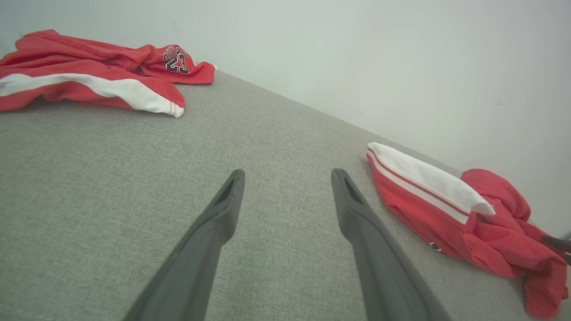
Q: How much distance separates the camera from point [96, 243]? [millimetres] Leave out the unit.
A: 153
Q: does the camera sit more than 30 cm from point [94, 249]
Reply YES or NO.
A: NO.
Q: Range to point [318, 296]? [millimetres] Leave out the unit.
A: 181
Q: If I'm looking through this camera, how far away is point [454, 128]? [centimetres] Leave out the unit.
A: 68.4
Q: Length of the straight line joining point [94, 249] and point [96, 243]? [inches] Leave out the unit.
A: 0.2
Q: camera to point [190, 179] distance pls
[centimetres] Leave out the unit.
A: 21.1
